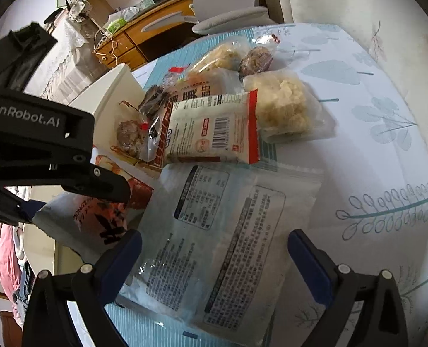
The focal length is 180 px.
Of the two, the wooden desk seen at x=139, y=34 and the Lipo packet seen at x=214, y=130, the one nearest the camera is the Lipo packet.
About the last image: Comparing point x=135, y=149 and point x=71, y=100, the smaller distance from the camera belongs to point x=135, y=149.
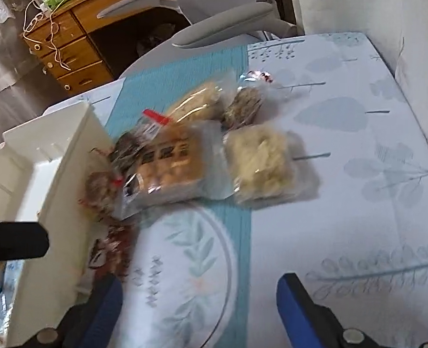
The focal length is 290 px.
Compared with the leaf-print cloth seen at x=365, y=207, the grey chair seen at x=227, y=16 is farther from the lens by 264 mm.
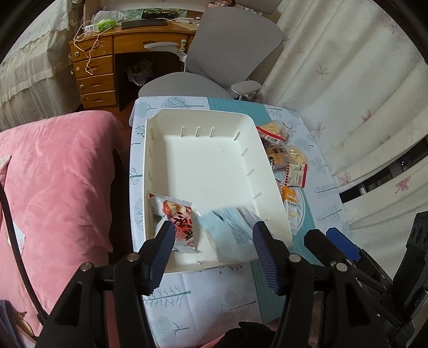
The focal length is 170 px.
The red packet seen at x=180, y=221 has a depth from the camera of 273 mm.
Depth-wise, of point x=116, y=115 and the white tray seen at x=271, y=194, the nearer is the white tray seen at x=271, y=194.
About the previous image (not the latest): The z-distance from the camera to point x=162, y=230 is 299 mm.
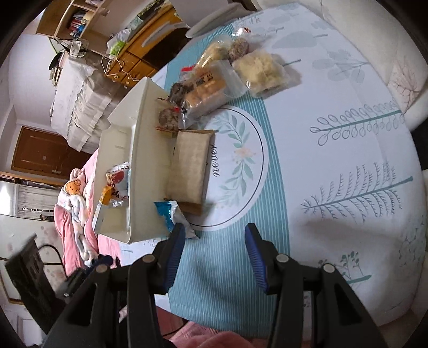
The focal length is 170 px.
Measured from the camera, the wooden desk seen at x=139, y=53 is 831 mm away.
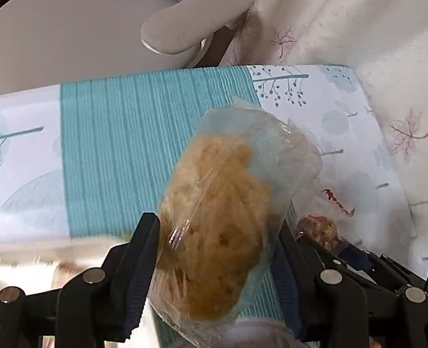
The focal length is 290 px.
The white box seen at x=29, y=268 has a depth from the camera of 222 mm.
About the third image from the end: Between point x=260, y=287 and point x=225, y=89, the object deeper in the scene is point x=225, y=89.
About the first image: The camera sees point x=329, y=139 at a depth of 157 mm.
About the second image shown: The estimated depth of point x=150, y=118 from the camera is 339 mm.
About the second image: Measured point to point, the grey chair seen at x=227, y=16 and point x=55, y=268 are 513 mm apart.
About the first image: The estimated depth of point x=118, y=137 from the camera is 204 mm.
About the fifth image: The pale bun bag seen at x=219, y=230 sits 115 mm from the camera.
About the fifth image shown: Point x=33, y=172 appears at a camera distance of 253 mm.
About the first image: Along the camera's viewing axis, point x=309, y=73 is 199 mm out.
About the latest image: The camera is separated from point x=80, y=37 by 521 mm.
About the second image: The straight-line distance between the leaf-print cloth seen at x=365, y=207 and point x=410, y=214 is 47 mm.
